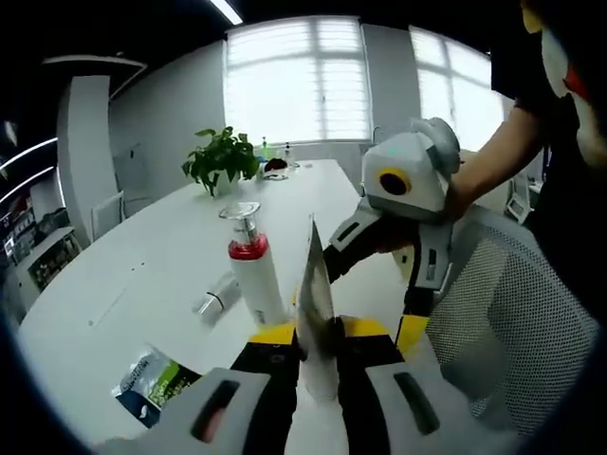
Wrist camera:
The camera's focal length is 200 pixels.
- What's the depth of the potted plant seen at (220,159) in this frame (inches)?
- Close to 30.5 inches.
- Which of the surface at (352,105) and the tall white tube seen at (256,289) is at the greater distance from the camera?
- It would be the surface at (352,105).
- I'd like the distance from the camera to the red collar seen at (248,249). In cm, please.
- Its depth is about 19.0 centimetres.
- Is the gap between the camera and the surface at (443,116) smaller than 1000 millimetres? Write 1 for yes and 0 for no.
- 0
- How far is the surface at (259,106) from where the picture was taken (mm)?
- Looks like 2057 millimetres.
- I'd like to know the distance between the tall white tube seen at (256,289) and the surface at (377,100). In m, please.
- Just about 2.493 metres.
